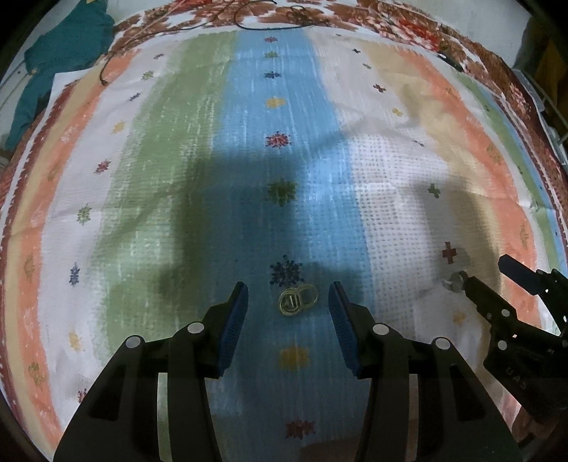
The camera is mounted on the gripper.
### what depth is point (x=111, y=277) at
12.6 cm

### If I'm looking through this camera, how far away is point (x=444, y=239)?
15.5 cm

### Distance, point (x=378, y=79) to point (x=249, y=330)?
33.7 cm

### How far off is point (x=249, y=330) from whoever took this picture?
12.8 cm

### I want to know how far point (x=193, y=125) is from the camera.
18.0 cm

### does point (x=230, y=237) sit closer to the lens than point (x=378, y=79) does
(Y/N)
Y

